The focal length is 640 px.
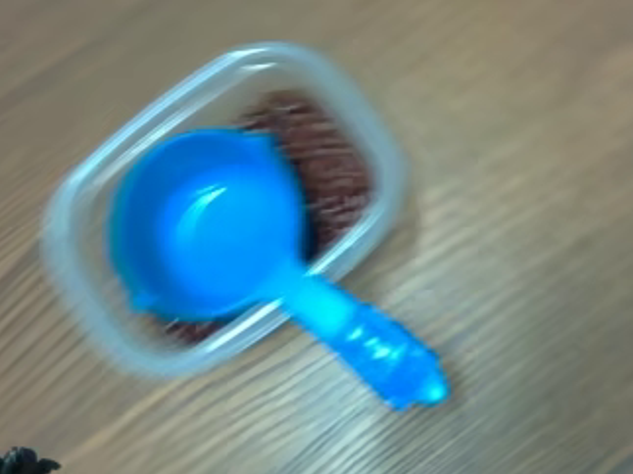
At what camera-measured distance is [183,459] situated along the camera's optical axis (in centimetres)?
34.7

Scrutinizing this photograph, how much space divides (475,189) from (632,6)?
0.137 m

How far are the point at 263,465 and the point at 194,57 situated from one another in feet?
0.802

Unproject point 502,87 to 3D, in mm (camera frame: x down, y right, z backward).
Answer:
(-84, 105, -357)

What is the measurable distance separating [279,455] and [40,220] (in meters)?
0.203

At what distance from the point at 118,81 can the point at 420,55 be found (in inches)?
7.34

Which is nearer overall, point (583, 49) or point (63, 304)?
point (583, 49)

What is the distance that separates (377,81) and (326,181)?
0.084 meters

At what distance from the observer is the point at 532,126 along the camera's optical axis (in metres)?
0.349

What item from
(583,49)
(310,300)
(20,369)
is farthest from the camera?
(20,369)

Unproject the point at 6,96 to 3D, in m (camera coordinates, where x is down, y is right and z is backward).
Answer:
(-0.089, -0.197, -0.417)

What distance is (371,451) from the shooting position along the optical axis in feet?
1.079

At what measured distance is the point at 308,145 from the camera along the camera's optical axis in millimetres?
329

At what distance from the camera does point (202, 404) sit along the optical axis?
35.1 cm

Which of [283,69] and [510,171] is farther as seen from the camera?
[510,171]

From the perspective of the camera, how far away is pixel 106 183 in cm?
31.7

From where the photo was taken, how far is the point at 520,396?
0.321 m

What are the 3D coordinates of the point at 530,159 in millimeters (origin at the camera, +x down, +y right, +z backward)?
(-42, 118, -345)

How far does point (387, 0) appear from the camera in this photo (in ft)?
1.252

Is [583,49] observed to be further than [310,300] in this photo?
Yes

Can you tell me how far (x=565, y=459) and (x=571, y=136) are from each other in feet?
0.563

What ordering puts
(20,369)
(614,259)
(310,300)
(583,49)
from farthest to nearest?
(20,369), (583,49), (614,259), (310,300)

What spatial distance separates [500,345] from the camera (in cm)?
32.8
